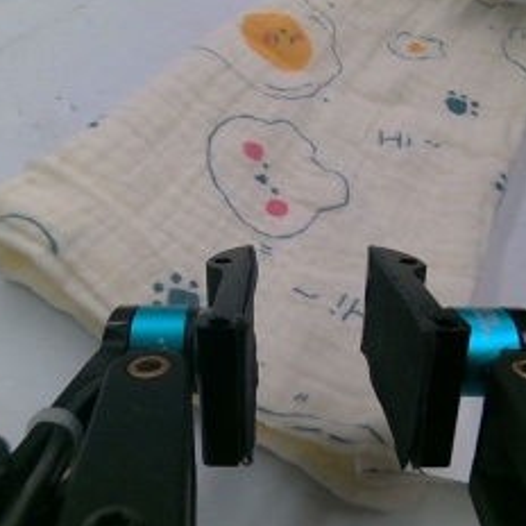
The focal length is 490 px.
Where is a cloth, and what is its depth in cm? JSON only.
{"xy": [318, 143], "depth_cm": 20.2}
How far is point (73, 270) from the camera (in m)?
0.136
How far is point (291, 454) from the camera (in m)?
0.125
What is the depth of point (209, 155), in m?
0.178
